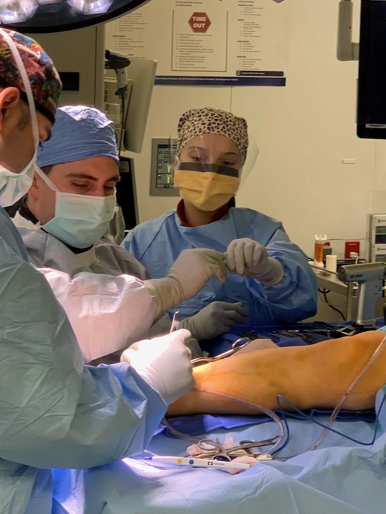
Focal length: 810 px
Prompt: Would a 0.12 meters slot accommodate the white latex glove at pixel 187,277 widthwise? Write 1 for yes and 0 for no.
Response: 1

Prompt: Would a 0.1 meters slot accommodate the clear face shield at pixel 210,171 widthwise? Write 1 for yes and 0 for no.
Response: 0

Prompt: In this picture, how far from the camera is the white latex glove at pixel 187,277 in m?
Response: 1.92 meters

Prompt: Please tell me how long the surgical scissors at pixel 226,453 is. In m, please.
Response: 0.16 meters

